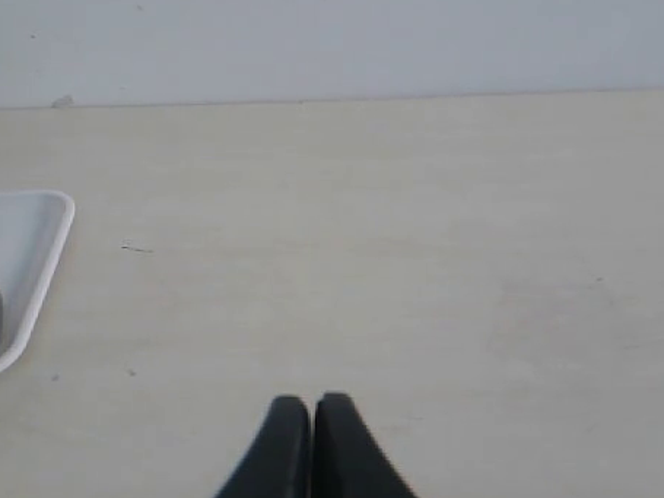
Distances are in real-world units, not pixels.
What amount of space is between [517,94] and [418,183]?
19.5 cm

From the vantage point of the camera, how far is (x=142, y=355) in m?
0.390

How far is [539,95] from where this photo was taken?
669 millimetres

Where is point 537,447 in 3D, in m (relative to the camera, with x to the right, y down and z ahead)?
(0.095, 0.092, 0.334)

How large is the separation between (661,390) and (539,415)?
0.066 meters

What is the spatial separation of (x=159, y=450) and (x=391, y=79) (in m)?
0.432

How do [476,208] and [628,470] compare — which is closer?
[628,470]

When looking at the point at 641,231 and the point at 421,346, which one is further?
the point at 641,231

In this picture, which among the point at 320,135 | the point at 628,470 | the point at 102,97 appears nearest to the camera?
the point at 628,470

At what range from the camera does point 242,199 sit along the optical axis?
0.526 metres

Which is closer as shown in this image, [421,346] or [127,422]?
[127,422]

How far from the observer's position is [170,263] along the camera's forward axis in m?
0.460

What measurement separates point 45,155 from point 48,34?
0.382 ft

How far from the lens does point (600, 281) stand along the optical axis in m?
0.438

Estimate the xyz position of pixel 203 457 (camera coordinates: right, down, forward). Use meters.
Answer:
(-0.060, 0.097, 0.332)

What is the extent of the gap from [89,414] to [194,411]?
0.052 meters

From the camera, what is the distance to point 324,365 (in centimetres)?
38.1

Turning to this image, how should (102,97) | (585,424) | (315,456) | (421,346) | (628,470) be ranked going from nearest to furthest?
(315,456), (628,470), (585,424), (421,346), (102,97)

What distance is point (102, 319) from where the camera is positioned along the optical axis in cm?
41.6

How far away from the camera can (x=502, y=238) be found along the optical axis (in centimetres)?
47.6

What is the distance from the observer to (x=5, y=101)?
0.662m

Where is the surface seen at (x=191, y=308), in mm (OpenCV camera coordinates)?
(-83, 35, 422)

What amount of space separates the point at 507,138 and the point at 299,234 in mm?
217
